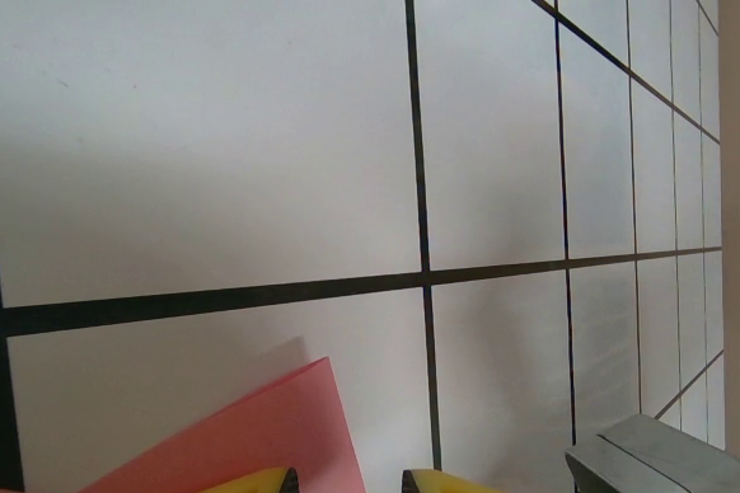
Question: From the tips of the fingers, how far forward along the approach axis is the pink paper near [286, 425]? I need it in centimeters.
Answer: Approximately 1.2 centimeters

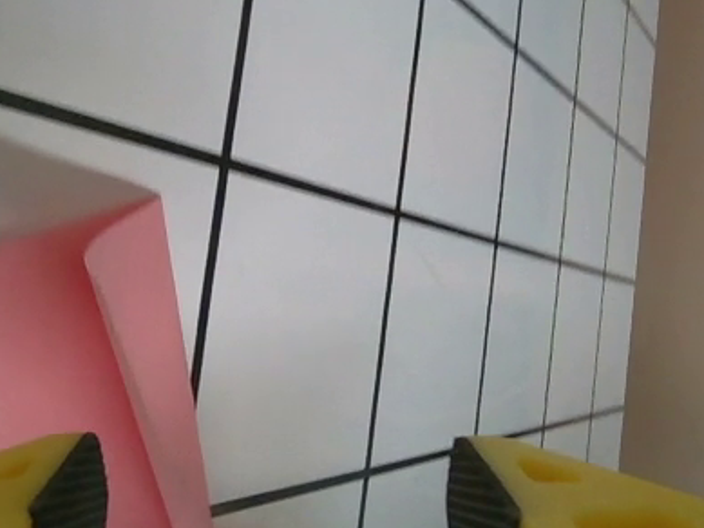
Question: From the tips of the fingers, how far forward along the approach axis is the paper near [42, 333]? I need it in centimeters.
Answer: Approximately 6.4 centimeters

